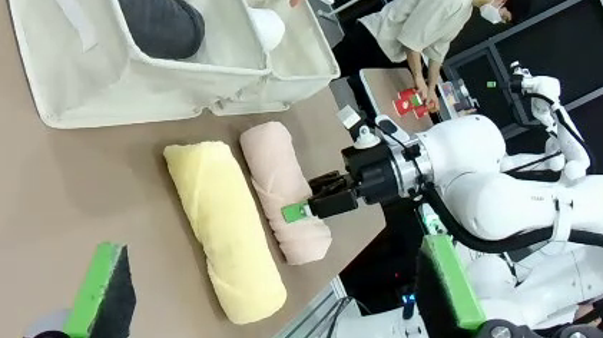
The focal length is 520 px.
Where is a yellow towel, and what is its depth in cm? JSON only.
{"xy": [206, 175], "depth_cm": 58.2}
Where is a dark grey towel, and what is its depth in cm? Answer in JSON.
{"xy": [165, 25], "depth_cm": 60.5}
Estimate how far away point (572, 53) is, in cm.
347.6
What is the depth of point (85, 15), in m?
0.45
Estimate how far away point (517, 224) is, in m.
0.63
